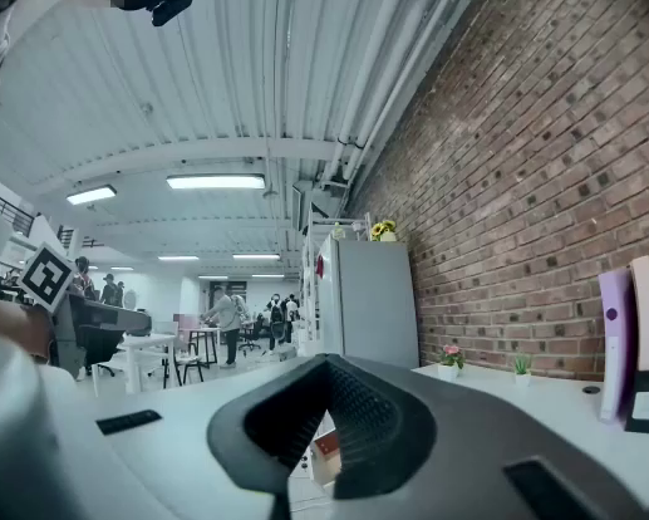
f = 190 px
pixel (217, 201) camera range: 3.17m
pixel (342, 202) depth: 2.66m
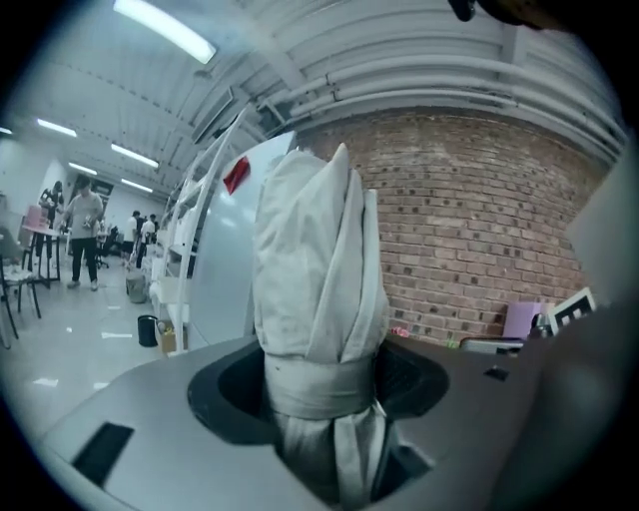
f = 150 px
pixel (408, 167) camera range: 0.83m
pixel (395, 143) depth: 0.90m
